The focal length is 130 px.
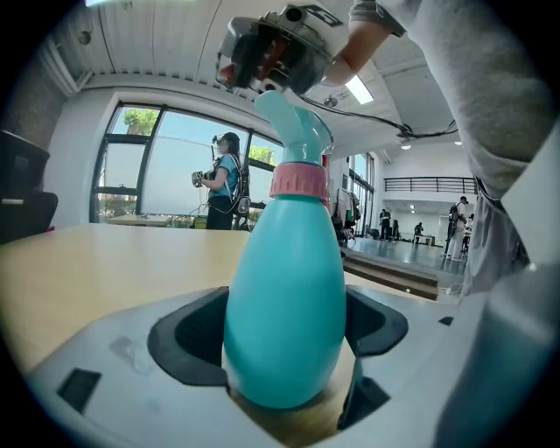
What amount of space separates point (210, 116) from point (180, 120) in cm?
47.2

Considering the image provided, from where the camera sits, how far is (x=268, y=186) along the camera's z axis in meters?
2.48

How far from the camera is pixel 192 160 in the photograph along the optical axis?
5.457 ft

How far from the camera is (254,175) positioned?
2.29 metres

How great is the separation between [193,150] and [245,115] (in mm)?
984

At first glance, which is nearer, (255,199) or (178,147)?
(178,147)

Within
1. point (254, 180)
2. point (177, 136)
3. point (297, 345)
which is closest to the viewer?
point (297, 345)

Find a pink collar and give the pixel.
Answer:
(299, 182)

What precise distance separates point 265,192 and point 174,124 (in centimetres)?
191.5

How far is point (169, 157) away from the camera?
1448 millimetres

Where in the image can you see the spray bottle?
(284, 288)

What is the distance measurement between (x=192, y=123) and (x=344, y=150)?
3148 mm

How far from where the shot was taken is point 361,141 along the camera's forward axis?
2.37m

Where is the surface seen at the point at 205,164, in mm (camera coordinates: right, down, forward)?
(-1174, -907, 1786)

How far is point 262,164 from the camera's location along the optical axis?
2344 millimetres

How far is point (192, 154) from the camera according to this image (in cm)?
165.1

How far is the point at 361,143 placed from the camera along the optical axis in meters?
2.39

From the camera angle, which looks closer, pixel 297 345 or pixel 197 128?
pixel 297 345

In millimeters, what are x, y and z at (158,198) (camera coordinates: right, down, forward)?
(-1716, -343, 1451)
